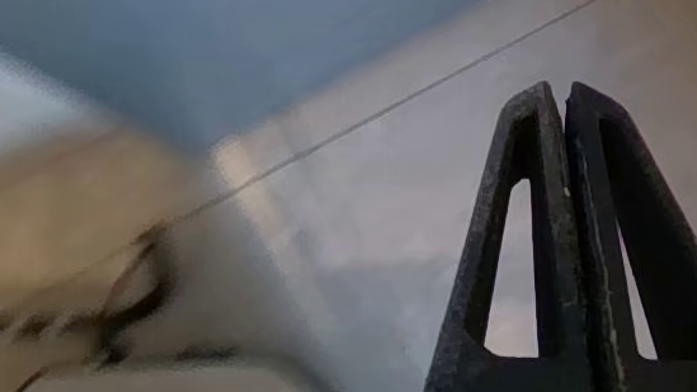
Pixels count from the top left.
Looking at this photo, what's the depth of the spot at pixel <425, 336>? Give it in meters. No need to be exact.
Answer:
1.08 m
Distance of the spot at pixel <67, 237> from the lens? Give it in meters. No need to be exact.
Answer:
1.13 m
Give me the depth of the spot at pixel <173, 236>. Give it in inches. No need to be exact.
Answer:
44 in
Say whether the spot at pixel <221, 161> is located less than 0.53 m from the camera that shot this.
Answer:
nope
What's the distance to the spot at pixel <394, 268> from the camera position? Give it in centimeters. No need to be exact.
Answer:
109 cm
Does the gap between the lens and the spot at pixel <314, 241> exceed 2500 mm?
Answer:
nope
